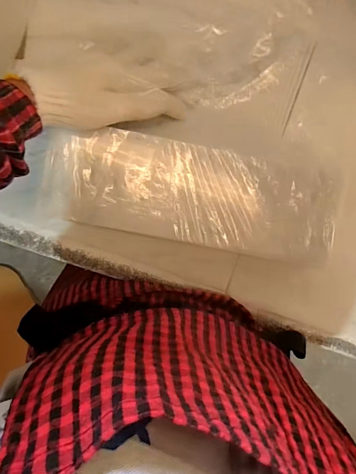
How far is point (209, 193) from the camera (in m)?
0.36
